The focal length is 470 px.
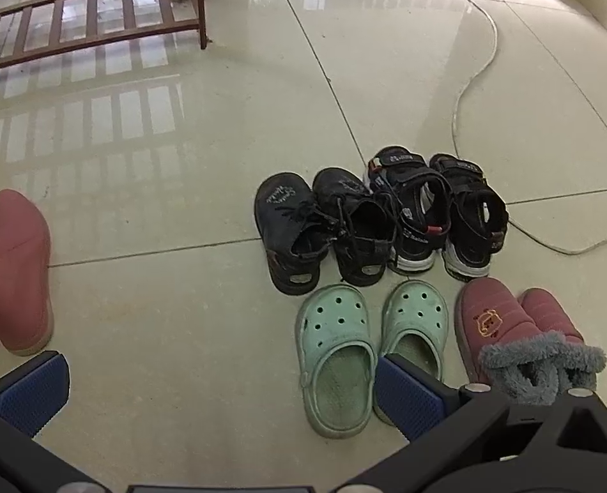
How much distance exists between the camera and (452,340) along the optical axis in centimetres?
56.0

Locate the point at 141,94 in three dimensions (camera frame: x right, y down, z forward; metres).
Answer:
(-0.259, -0.252, 0.718)

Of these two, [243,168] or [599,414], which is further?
[243,168]

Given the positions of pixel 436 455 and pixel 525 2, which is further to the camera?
pixel 525 2

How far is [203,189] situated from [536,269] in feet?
1.606

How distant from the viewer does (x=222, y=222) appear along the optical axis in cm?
61.0

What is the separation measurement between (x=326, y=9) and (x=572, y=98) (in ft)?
1.846

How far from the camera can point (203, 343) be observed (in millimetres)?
523

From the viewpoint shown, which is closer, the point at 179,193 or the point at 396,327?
the point at 396,327

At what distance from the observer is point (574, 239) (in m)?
0.673

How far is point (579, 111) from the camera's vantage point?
0.855m

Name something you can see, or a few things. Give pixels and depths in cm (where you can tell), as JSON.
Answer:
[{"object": "tiled floor", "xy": [170, 171], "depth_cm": 64.2}, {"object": "green clogs", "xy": [368, 357]}, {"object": "fur-cuffed slippers", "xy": [523, 337], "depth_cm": 47.7}]

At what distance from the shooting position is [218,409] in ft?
1.599

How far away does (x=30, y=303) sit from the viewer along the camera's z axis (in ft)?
1.512

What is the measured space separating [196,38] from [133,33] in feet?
0.417

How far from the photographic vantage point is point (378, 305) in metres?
0.575

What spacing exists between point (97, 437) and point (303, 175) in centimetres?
43.4

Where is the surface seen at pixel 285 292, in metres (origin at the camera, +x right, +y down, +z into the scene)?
(-0.021, 0.055, 0.566)
